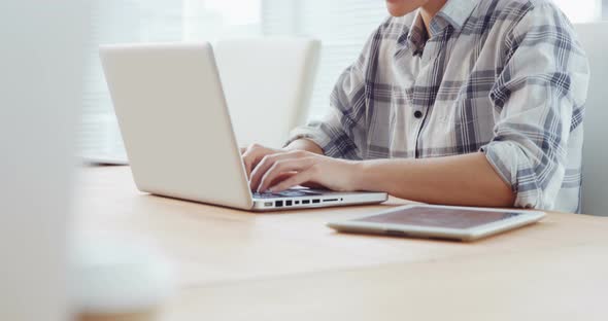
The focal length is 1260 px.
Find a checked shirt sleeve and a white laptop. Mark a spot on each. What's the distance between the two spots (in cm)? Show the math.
Checked shirt sleeve: at (539, 107), depth ≈ 182.6 cm
White laptop: at (191, 130), depth ≈ 166.7 cm
Difference in the image plane ≈ 49.2 cm
Depth difference = 182.6 - 166.7 = 15.9 cm
Distance = √(difference in the image plane² + depth difference²) = √(49.2² + 15.9²) = 51.7 cm
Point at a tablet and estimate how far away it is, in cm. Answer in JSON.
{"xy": [439, 221], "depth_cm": 148.0}
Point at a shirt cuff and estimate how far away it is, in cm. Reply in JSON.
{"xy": [515, 173], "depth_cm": 176.8}
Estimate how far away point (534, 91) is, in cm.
184.1
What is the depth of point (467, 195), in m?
1.768
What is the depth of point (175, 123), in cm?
169.6
